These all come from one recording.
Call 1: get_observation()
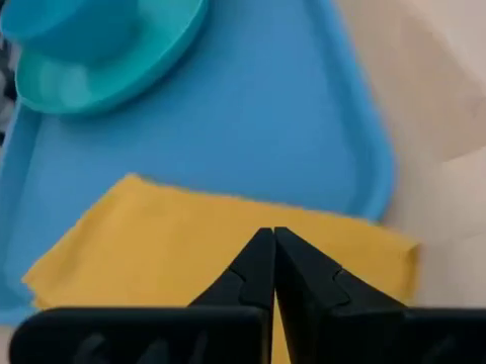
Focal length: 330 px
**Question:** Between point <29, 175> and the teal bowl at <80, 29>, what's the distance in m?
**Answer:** Around 0.163 m

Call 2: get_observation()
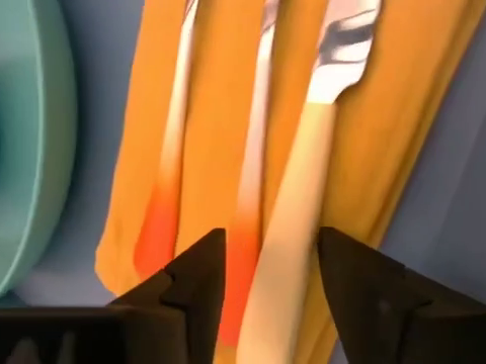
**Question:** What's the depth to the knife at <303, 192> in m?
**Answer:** Around 0.105 m

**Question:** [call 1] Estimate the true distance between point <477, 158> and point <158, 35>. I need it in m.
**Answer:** Around 0.327 m

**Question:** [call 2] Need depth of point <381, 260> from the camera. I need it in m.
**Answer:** Around 0.078 m

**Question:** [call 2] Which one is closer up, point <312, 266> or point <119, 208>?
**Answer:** Point <312, 266>

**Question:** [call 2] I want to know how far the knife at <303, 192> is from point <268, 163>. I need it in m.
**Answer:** Around 0.020 m

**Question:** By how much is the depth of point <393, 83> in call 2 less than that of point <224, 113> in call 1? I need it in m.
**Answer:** 0.194 m

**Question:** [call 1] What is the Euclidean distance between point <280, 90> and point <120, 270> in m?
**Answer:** Around 0.193 m

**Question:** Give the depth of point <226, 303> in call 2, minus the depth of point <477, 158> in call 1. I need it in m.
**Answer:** -0.075 m

